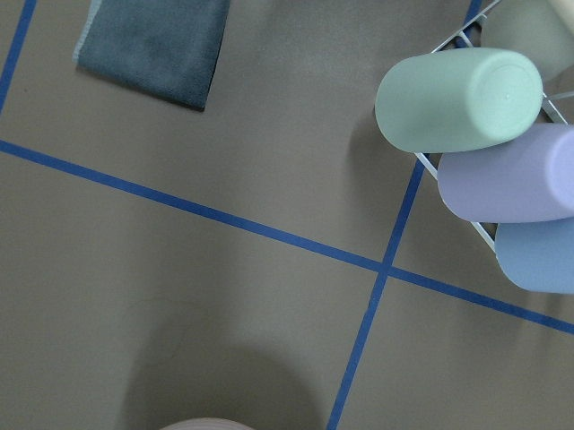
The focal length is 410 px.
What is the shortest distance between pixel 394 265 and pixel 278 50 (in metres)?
0.235

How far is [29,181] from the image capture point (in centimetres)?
39.0

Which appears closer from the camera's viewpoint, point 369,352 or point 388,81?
point 388,81

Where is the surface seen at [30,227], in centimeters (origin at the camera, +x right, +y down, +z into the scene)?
(-24.4, 1.4, 39.2)

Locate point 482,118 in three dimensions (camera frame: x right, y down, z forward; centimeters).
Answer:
(11.4, -5.6, 24.2)

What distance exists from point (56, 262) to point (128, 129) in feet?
0.474

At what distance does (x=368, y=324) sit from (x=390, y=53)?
0.868ft

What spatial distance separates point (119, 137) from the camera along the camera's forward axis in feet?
1.285

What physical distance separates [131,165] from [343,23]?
0.797ft

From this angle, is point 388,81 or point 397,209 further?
point 397,209

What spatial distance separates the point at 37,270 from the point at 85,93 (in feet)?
0.570

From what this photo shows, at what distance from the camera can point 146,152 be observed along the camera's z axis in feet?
1.290

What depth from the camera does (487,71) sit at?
0.239m

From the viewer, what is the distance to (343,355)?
408 mm

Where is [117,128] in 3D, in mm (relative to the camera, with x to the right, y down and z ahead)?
(-161, -80, 391)

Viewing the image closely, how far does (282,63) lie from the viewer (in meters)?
0.394

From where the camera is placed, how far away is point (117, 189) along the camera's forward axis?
39.4cm

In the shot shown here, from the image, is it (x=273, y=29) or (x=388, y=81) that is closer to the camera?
(x=388, y=81)

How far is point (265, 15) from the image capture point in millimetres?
392

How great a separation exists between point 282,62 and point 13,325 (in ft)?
1.180

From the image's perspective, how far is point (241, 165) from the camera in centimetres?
39.7
